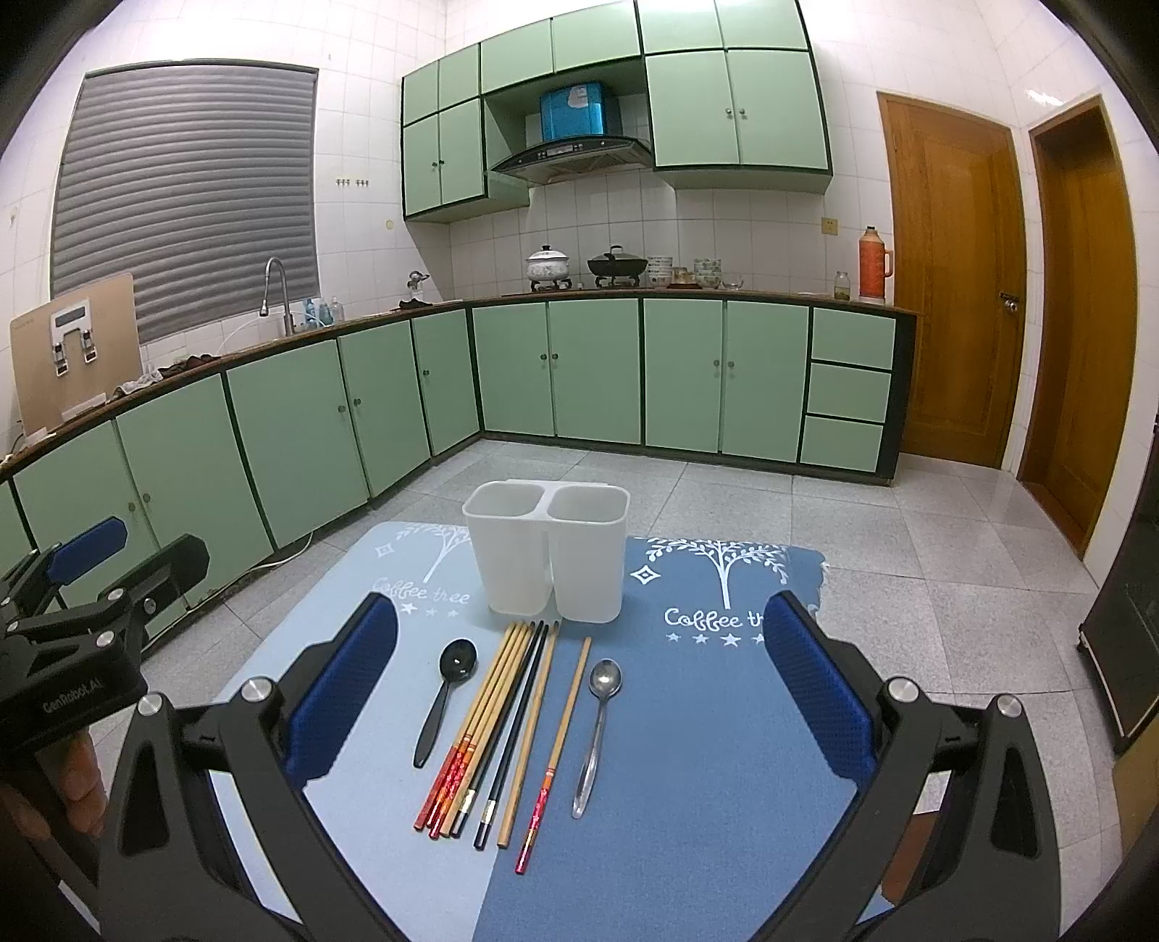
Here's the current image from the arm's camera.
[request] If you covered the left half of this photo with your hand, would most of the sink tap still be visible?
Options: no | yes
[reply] no
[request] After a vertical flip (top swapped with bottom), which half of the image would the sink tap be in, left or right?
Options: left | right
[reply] left
